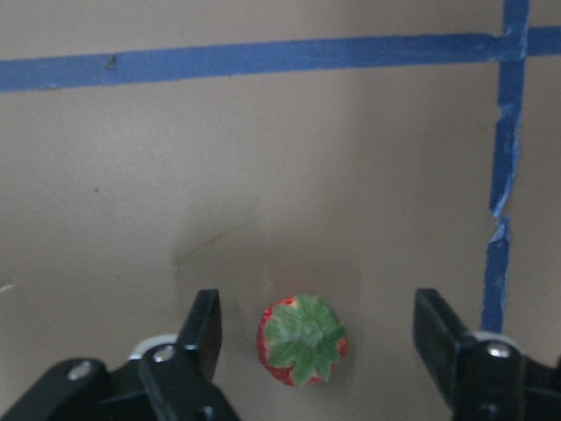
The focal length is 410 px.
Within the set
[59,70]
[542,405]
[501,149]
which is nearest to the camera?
[542,405]

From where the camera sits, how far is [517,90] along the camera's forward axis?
0.148m

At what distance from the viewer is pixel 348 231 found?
15.5cm

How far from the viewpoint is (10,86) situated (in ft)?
0.434

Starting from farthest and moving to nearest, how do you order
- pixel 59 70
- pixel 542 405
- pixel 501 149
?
1. pixel 501 149
2. pixel 59 70
3. pixel 542 405

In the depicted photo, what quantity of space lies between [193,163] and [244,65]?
0.124 ft

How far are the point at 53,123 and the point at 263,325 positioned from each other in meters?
0.103

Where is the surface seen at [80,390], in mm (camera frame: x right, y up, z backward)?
(-47, -41, -93)

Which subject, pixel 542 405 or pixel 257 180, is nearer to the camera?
pixel 542 405

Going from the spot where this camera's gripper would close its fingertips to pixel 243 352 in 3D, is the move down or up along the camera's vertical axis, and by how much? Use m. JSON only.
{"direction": "down", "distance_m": 0.018}

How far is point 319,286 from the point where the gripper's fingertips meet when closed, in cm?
0.9

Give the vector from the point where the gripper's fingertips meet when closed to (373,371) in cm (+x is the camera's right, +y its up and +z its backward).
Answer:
(2.5, -2.9, -1.2)

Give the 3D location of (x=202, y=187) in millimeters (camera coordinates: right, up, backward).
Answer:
(-30, 8, -146)

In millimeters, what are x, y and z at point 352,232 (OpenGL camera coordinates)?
(25, -9, -156)

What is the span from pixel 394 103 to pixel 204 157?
70mm

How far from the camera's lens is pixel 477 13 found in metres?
0.140

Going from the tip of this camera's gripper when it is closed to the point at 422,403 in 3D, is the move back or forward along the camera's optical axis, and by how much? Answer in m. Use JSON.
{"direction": "forward", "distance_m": 0.019}

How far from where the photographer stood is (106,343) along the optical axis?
0.515ft

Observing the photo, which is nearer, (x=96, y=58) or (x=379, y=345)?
(x=96, y=58)

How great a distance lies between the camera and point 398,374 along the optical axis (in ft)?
0.568

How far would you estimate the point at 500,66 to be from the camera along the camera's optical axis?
145 mm

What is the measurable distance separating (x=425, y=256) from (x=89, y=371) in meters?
0.121

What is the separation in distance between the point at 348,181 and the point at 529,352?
0.113 metres

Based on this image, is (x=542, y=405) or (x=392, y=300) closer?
(x=542, y=405)

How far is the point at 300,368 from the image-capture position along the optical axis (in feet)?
0.482

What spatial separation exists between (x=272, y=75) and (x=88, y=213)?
0.264ft

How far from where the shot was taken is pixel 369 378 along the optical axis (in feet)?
0.565
